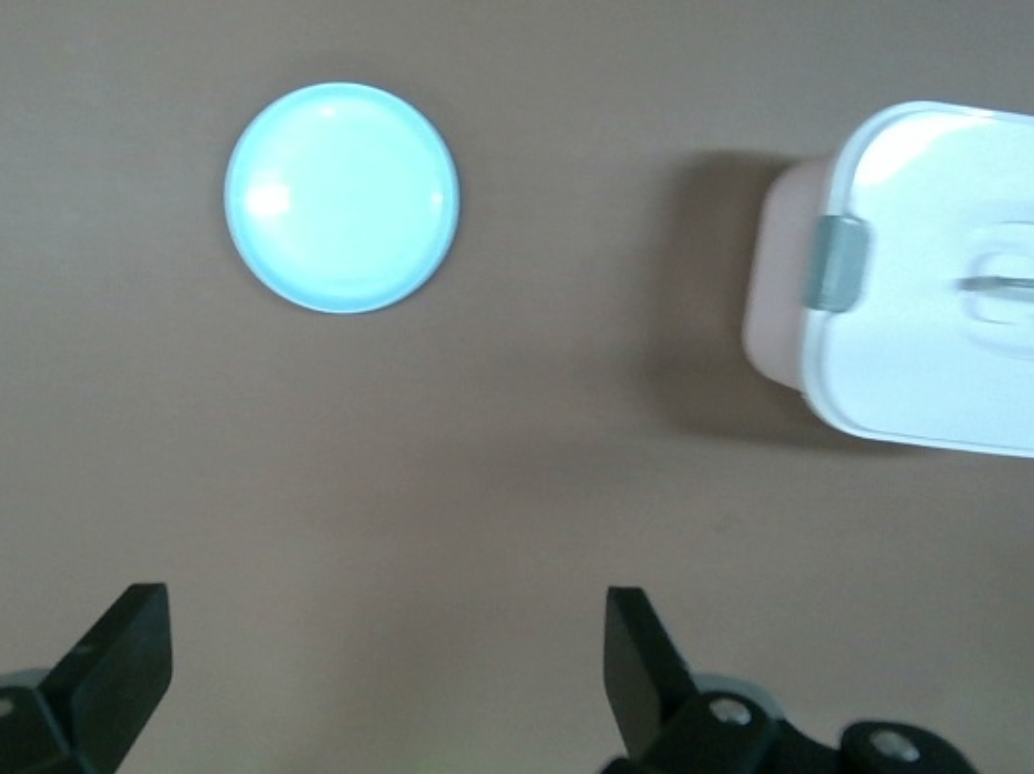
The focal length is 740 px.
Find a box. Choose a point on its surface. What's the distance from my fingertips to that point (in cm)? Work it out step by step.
Where the fingertips would meet: at (386, 628), depth ≈ 16.4 cm
Box: at (933, 285), depth ≈ 51.5 cm
Forward = object depth - fingertip depth = 51.5 - 16.4 = 35.1 cm
Right of the fingertips ≈ 36.2 cm
Down from the fingertips ≈ -10.7 cm
Distance = √(forward² + right² + down²) = √(35.1² + 36.2² + (-10.7)²) = 51.5 cm
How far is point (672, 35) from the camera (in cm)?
62.9
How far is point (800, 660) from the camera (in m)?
0.711
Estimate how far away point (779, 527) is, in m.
0.692
